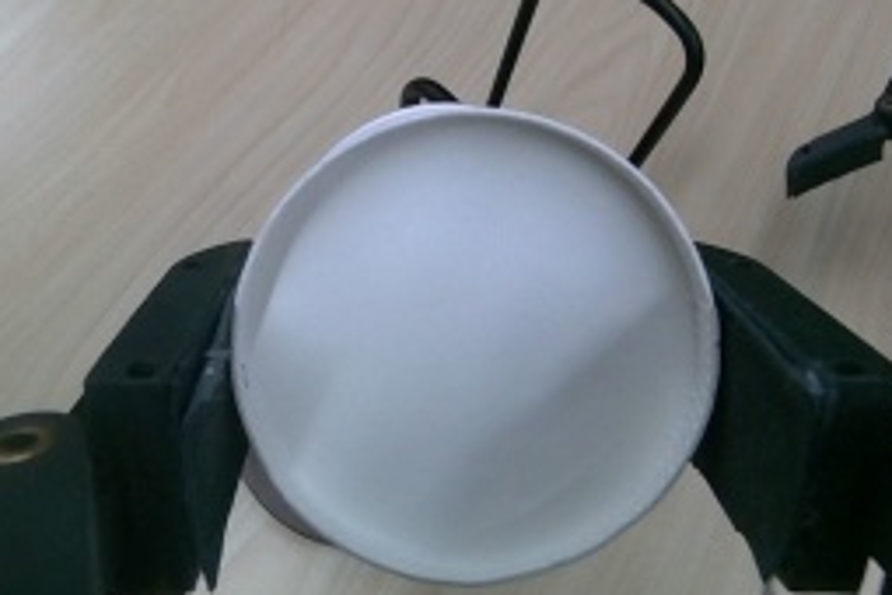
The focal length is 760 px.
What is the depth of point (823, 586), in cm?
7.4
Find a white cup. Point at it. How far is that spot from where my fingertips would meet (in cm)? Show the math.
Where the fingertips would meet: at (453, 299), depth: about 11.4 cm
White cup: at (477, 316), depth: about 8.5 cm
Forward = object depth - fingertip depth = 8.5 - 11.4 = -2.9 cm
Right of the fingertips: about 0.0 cm
Down from the fingertips: about 0.0 cm
Total distance = sqrt(forward^2 + right^2 + down^2) = sqrt((-2.9)^2 + 0.0^2 + 0.0^2) = 2.9 cm
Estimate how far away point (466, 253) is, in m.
0.084
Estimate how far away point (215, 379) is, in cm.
7.9
